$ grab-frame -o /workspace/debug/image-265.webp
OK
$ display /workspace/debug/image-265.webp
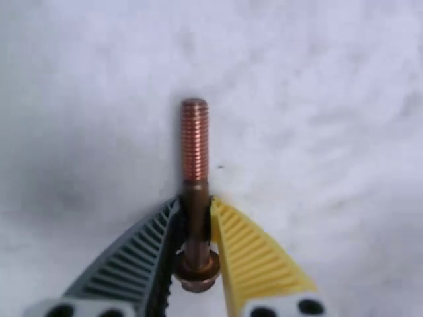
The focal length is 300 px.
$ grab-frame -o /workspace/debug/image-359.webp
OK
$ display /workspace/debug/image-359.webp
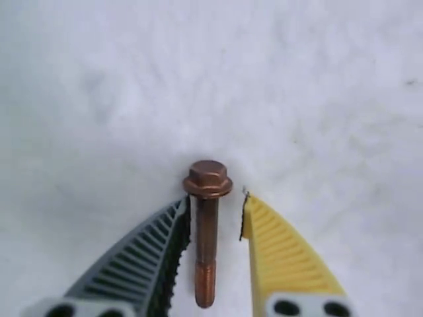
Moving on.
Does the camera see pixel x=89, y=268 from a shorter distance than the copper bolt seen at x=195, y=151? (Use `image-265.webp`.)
Yes
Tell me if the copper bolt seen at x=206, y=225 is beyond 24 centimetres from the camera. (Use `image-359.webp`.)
No
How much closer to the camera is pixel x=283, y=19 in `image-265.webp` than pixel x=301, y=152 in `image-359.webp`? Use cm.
2.8 centimetres
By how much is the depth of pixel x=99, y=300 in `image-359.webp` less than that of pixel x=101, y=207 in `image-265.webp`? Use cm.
4.5 centimetres
